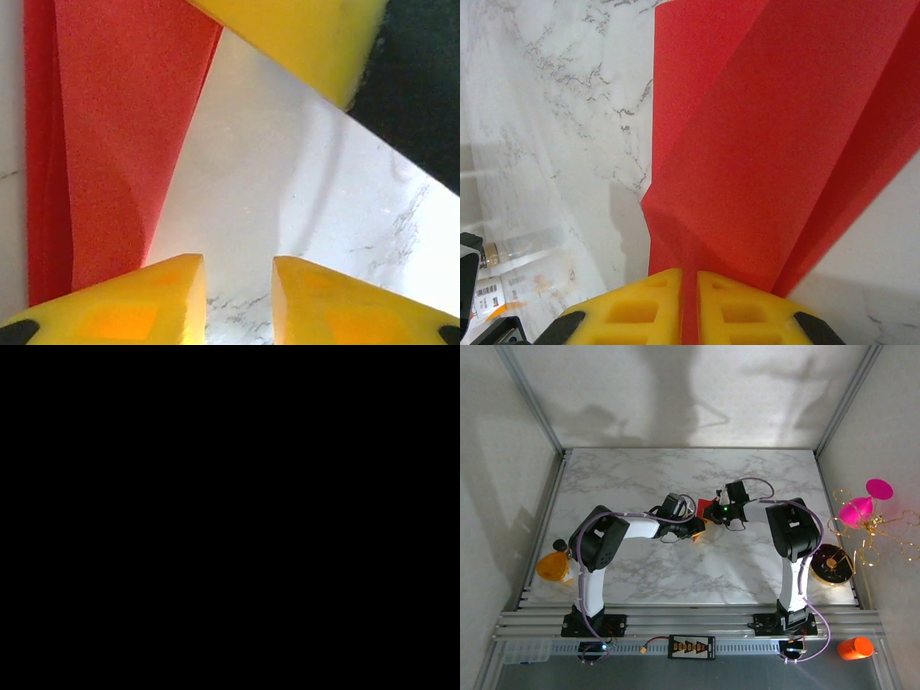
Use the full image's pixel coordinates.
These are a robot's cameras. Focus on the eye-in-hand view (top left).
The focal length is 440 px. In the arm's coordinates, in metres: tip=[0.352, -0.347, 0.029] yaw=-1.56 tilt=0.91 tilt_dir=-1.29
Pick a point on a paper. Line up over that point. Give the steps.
Paper: at (101, 97)
Going straight down, the gripper lands at: (186, 252)
Error right in the image ≈ -0.021 m
Error up in the image ≈ 0.041 m
Image right, in the arm's axes = (cos(yaw), sin(yaw)) = (cos(-1.56), sin(-1.56)) = (0.011, -1.000)
Image up, in the arm's axes = (-sin(yaw), cos(yaw)) = (1.000, 0.011)
Move = error right * image right + error up * image up = -0.021 * (0.011, -1.000) + 0.041 * (1.000, 0.011) = (0.041, 0.021) m
New position = tip + move = (0.352, -0.347) + (0.041, 0.021) = (0.393, -0.326) m
Distance to move = sqrt(0.041^2 + 0.021^2) = 0.046 m
Lined up already (within 0.02 m)? 0.046 >= 0.02, so no
